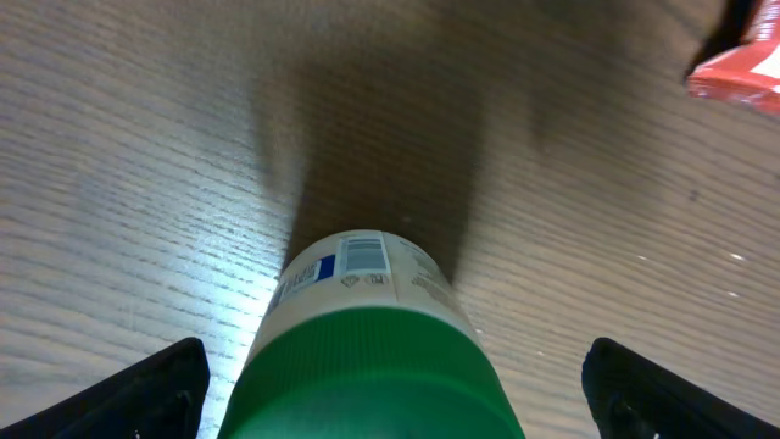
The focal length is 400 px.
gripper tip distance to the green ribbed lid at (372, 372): 27 mm.
